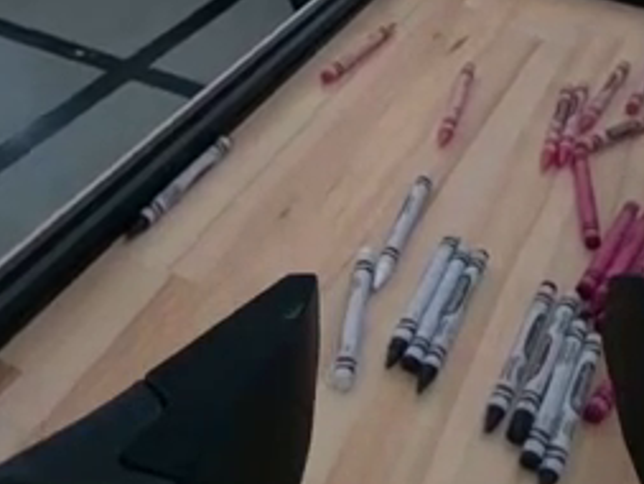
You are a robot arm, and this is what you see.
From point (59, 215), how far is point (579, 454)?
A. 26.2 centimeters
B. 41.2 centimeters
Answer: A. 26.2 centimeters
camera to point (614, 462) distance pls
A. 55.6 centimeters
B. 156.0 centimeters
C. 93.1 centimeters
D. 33.2 centimeters
Answer: D. 33.2 centimeters
Which sits in front relative to the camera, point (182, 6) or point (103, 202)?
A. point (182, 6)
B. point (103, 202)
Answer: B. point (103, 202)
How far does the camera sit from point (487, 431)?
A. 17.5 centimeters
B. 34.3 centimeters
Answer: B. 34.3 centimeters
Guess how far point (59, 215) is from the lens.
A. 74.8 centimeters
B. 41.1 centimeters
Answer: B. 41.1 centimeters
What's the camera depth reading for point (558, 426)?
A. 33.7 centimeters
B. 61.3 centimeters
Answer: A. 33.7 centimeters
